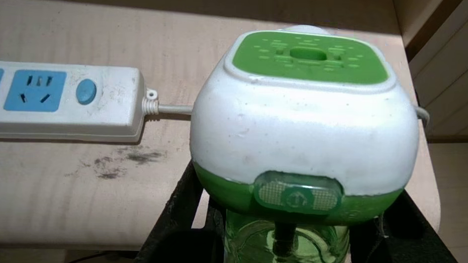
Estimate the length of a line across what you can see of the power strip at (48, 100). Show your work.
Physical span ~ 5.5 cm
Edge pixels: (47, 138), (49, 64)
Apparent span = sqrt((49 - 47)**2 + (138 - 64)**2) = 74 px
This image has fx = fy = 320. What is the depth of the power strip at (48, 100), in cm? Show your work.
Depth = focal length * physical span / apparent span = 320 * 5.5 / 74 = 23.8 cm
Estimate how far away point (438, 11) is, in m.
0.28
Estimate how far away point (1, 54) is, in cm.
27.4
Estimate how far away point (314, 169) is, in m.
0.07
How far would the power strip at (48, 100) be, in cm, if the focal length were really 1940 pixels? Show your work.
Depth = focal length * physical span / apparent span = 1940 * 5.5 / 74 = 144.2 cm
